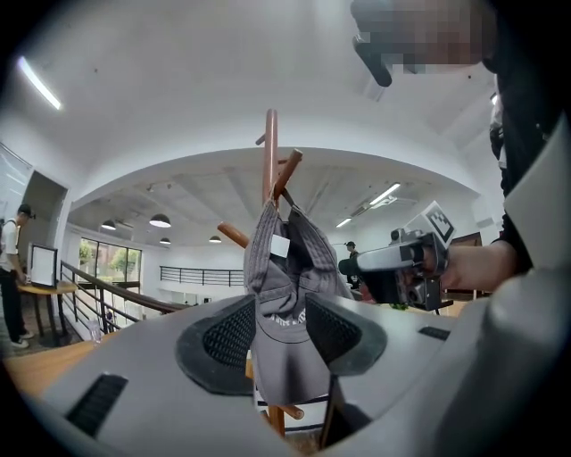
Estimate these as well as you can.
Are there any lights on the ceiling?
Yes, there are several lights on the ceiling.
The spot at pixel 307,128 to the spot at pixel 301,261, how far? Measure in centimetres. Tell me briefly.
approx 121.7 centimetres
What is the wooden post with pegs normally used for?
Hanging up clothes and accessories
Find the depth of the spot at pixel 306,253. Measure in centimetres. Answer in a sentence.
The depth is 21.8 centimetres.
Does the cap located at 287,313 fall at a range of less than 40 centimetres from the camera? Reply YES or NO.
YES
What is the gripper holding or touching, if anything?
The gripper's two fingers are on either side of a grey cap and appear to be touching it.
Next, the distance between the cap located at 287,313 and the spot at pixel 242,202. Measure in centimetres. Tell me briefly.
Roughly 424.1 centimetres.
